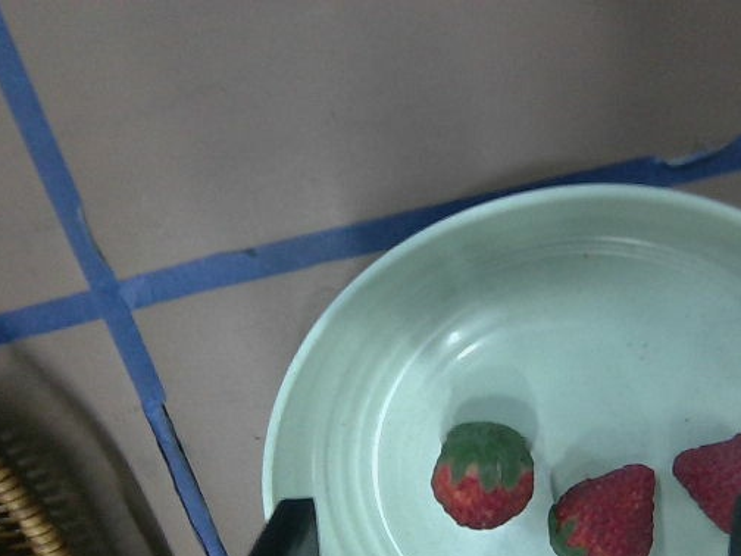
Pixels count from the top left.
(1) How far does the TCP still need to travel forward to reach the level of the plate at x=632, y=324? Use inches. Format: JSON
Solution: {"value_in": 2.1}
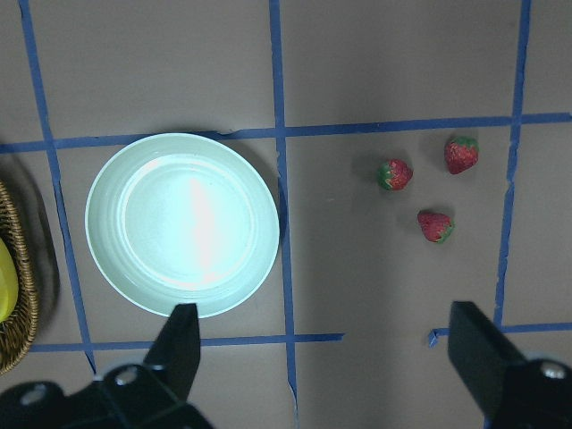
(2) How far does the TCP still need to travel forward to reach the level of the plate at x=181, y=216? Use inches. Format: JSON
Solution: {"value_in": 11.0}
